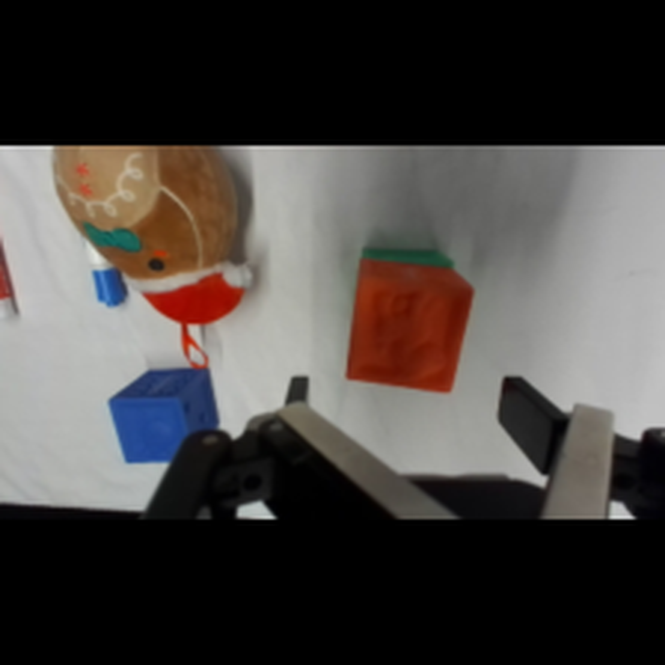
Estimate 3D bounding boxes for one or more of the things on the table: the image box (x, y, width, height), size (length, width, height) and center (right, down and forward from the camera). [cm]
1. brown plush toy: [53, 145, 199, 193], [10.1, 8.3, 7.8], [-9.6, -5.6, 22.7] cm

